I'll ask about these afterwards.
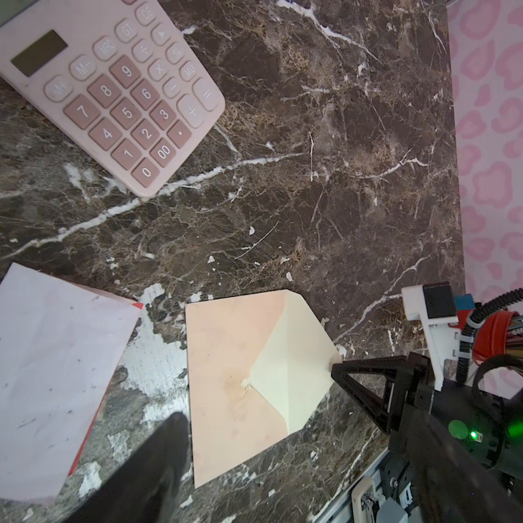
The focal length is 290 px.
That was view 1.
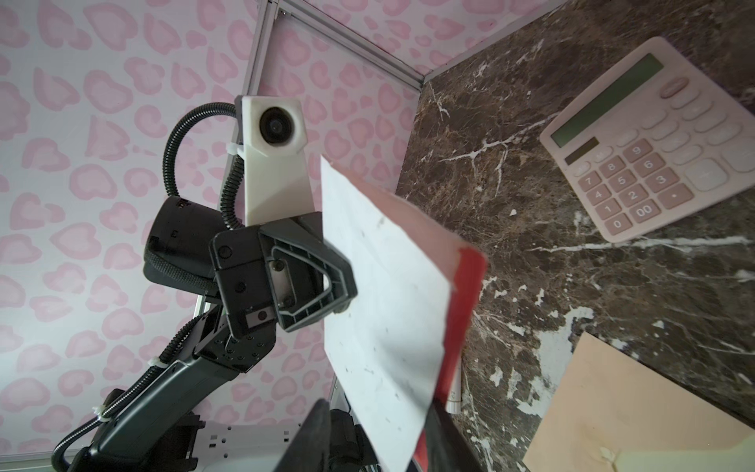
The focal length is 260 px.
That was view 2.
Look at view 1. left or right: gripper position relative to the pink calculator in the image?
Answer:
right
